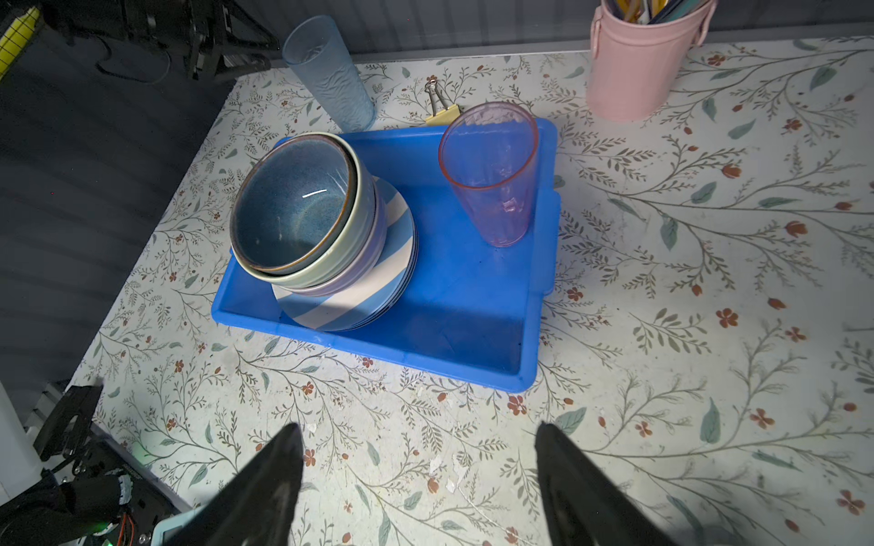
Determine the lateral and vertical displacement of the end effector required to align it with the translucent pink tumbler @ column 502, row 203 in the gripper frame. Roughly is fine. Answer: 74 mm right, then 12 mm up
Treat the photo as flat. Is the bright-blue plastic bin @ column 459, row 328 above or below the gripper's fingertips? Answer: above
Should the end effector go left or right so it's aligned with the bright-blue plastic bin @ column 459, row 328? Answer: right
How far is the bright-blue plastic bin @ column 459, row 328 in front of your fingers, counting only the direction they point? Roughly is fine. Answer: about 223 mm
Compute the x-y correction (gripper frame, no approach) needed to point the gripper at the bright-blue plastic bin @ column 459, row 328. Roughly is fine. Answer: 47 mm right, then 132 mm down
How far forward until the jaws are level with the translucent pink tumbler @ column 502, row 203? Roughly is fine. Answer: about 201 mm
